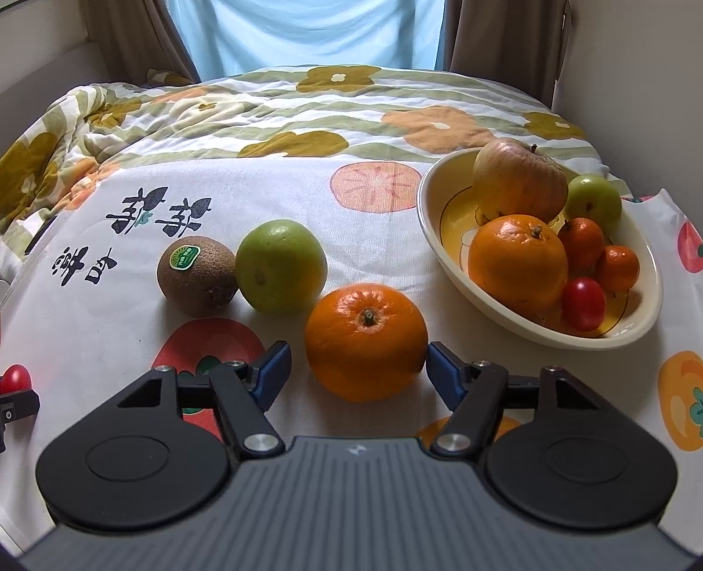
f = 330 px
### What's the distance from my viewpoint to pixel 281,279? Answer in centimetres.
The range from the camera to pixel 281,279 is 16.4 centimetres.

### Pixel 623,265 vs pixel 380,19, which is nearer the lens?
Of pixel 623,265 and pixel 380,19, the lower depth value goes to pixel 623,265.

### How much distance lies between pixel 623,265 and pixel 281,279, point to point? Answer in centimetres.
A string stretched from pixel 623,265 to pixel 281,279 would measure 22.2 centimetres.

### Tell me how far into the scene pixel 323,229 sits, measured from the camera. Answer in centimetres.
Pixel 323,229 has a depth from the camera of 24.1 centimetres.

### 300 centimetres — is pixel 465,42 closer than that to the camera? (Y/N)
Y.

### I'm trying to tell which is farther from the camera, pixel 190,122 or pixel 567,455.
Seen from the camera, of pixel 190,122 and pixel 567,455 the further one is pixel 190,122.

